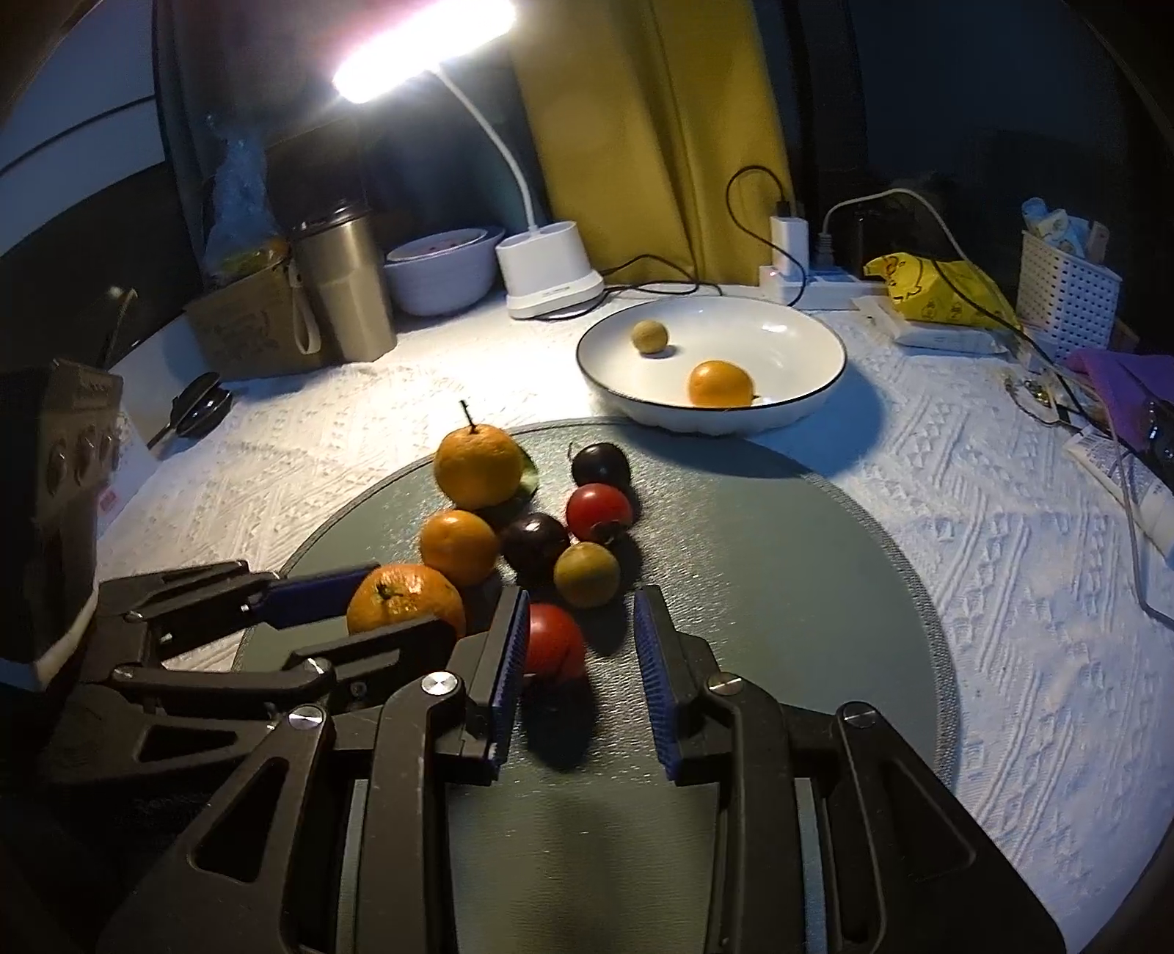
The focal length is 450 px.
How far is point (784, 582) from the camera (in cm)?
16.4
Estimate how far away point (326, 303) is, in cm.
36.7
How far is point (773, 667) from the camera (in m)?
0.14
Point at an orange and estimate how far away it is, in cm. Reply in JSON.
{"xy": [397, 591], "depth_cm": 14.1}
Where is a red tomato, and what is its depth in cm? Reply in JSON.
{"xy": [596, 508], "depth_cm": 18.1}
